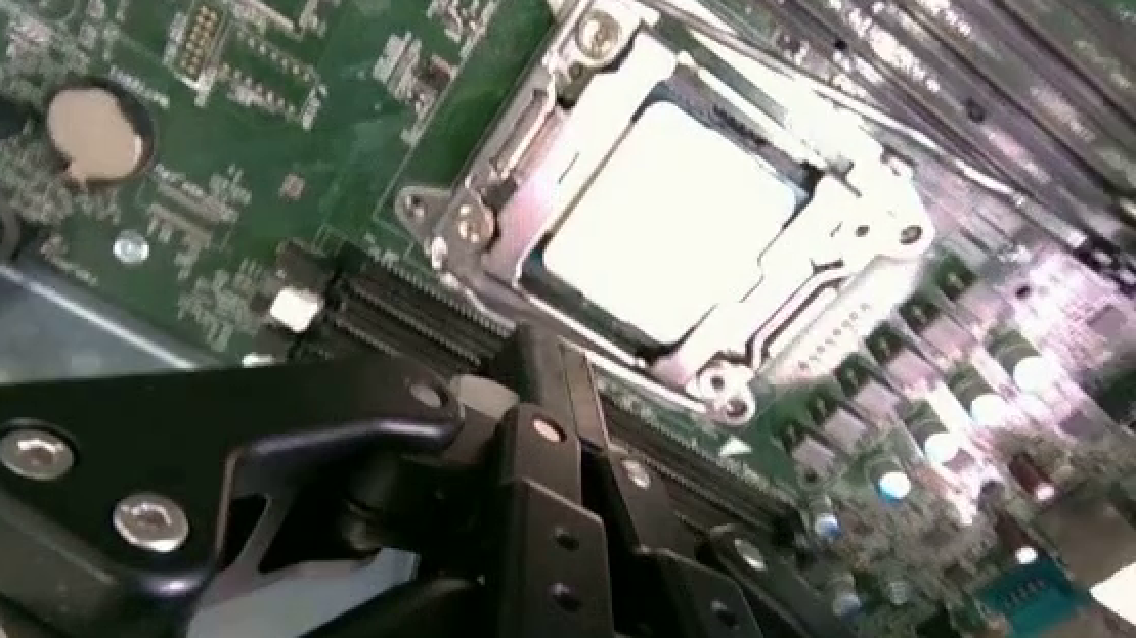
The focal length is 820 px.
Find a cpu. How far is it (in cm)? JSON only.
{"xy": [670, 221], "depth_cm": 17.2}
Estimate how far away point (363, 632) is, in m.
0.076
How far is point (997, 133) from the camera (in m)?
0.163
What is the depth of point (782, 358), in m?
0.197
